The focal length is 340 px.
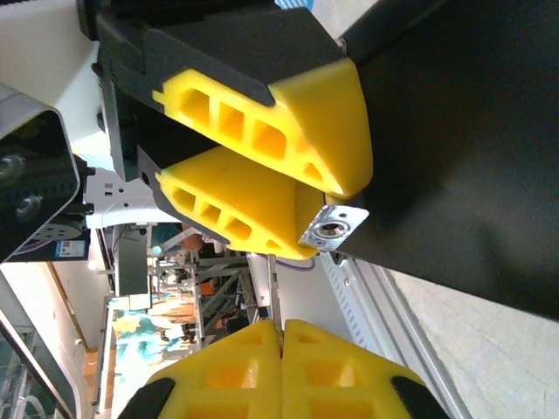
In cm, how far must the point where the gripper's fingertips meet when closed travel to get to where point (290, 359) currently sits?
2.4

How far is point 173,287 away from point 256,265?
112.73 inches

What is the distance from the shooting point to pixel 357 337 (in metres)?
0.48

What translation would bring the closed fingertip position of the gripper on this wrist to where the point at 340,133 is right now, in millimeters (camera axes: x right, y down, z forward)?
(17, -57, 4)

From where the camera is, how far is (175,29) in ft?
0.29

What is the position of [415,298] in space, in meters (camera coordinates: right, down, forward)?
(0.148, 0.093, 0.360)

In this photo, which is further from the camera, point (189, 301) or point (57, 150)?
point (189, 301)

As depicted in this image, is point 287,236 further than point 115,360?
No

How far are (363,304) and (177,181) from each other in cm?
39.1

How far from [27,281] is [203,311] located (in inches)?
84.97

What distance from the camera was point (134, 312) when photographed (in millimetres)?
3603

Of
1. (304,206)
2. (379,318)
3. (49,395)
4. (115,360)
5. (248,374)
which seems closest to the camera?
(248,374)

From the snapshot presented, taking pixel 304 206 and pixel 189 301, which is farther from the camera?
pixel 189 301

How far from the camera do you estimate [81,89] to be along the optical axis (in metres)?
0.12

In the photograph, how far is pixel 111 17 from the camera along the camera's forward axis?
0.315 ft

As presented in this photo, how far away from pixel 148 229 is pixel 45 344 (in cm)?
443.2

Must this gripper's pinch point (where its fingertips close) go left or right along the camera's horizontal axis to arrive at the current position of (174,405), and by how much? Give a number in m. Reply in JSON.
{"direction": "left", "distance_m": 0.018}

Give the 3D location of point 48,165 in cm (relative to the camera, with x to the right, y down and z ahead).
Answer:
(-7.2, -1.4, 10.9)

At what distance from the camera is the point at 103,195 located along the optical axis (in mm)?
390

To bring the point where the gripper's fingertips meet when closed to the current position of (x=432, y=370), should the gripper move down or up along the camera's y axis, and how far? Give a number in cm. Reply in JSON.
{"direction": "down", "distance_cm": 12.4}

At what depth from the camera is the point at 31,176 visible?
4.09 inches

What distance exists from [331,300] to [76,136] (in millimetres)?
485

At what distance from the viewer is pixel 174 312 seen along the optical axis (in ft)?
12.08

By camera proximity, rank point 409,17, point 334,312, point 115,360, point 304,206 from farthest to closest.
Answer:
point 115,360 > point 334,312 > point 304,206 > point 409,17

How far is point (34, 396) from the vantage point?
417.3 centimetres

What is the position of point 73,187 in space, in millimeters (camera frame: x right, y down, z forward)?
(-73, -9, 124)

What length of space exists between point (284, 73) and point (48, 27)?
0.08 metres
